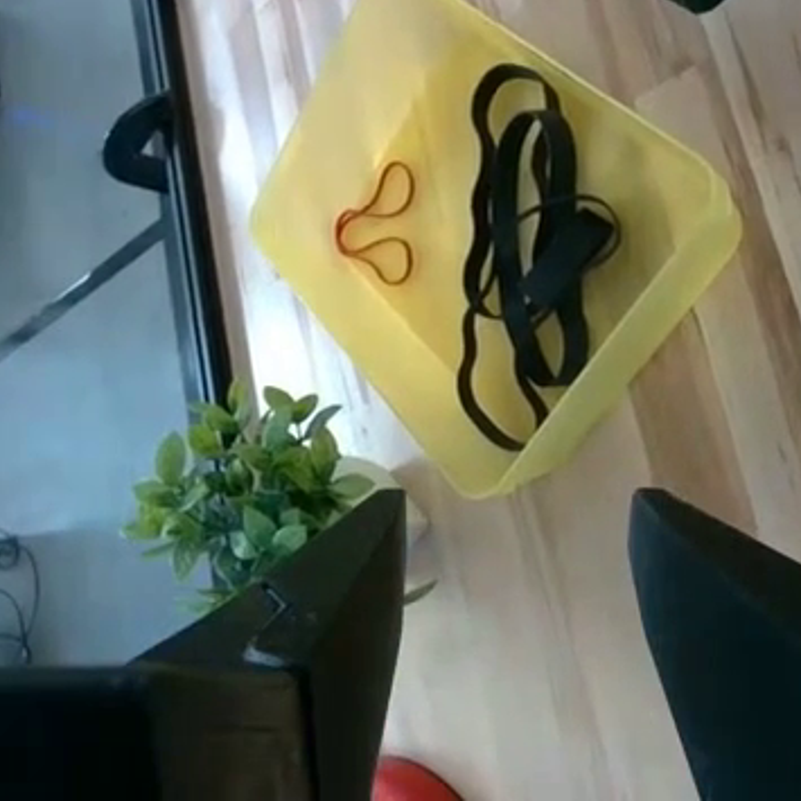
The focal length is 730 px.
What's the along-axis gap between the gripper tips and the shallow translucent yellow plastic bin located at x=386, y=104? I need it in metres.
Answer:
roughly 0.401 m
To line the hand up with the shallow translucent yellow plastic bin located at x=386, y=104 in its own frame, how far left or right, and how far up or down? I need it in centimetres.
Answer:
6.1 cm left; 7.4 cm up
